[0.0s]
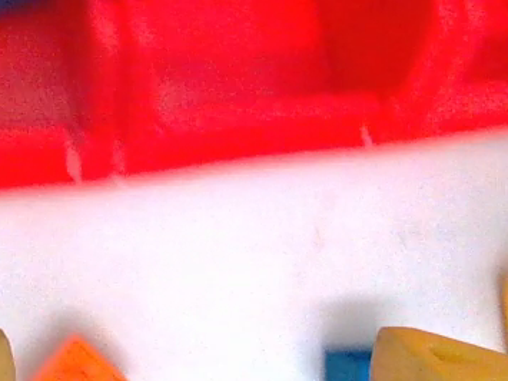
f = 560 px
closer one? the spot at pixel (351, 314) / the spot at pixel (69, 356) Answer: Pretty sure it's the spot at pixel (69, 356).
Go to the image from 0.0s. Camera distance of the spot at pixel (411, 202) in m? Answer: The depth is 0.286 metres.
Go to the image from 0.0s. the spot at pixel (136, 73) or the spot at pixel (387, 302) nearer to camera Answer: It looks like the spot at pixel (136, 73) is nearer.
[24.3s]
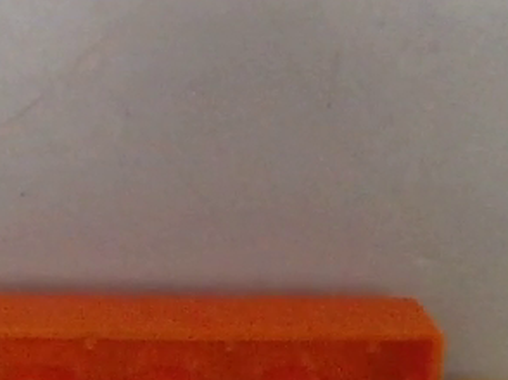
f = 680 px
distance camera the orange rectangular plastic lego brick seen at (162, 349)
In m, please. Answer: Approximately 0.083 metres.
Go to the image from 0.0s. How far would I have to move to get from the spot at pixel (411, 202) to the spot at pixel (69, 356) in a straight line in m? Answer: Somewhere around 0.174 metres.
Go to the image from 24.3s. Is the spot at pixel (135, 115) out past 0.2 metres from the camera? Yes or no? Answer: No
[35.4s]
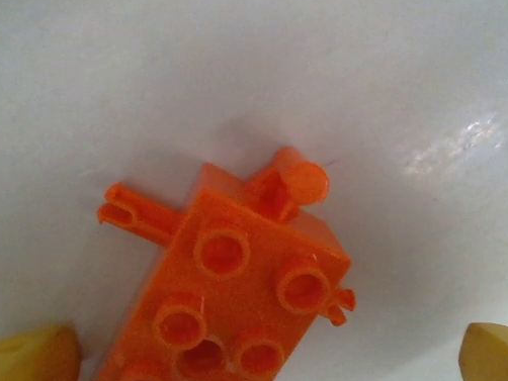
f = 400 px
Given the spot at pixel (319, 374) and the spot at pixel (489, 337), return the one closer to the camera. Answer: That's the spot at pixel (489, 337).
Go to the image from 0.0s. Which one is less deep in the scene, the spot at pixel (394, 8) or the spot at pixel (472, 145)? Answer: I'd say the spot at pixel (394, 8).
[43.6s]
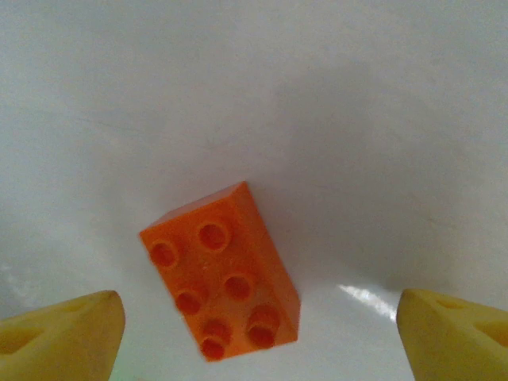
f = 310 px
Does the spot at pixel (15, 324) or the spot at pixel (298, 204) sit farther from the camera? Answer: The spot at pixel (298, 204), by depth.
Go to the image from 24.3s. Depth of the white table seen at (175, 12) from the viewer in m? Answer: 0.082 metres, roughly.
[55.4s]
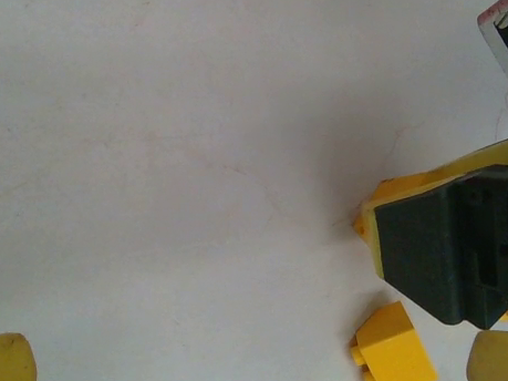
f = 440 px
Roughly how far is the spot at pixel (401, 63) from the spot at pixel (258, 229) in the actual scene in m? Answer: Roughly 0.158 metres in a straight line.
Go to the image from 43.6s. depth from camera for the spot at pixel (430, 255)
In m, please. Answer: It's about 0.096 metres away.
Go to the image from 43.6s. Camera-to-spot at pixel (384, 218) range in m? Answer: It's roughly 0.096 metres from the lens.
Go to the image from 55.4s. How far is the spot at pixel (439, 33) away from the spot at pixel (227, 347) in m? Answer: It's about 0.265 metres.
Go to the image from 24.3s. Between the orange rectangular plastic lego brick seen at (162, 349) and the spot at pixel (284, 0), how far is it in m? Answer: ~0.045 metres
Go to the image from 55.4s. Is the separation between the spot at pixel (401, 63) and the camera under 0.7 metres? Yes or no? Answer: Yes
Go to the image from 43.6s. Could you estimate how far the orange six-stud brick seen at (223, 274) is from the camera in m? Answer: The orange six-stud brick seen at (223, 274) sits about 0.088 metres away.
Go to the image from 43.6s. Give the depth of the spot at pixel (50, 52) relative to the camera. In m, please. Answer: Somewhere near 0.103 metres.
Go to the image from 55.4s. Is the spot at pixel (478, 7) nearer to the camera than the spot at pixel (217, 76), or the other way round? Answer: The spot at pixel (217, 76), by the look of it.
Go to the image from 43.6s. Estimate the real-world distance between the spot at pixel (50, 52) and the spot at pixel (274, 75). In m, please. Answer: Roughly 0.076 metres.
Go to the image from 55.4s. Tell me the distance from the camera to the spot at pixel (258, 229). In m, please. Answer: Looks like 0.209 metres.
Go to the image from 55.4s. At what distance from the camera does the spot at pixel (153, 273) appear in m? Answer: About 0.178 metres.
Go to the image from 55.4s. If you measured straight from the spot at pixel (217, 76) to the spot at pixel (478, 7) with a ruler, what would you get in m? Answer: Roughly 0.259 metres.
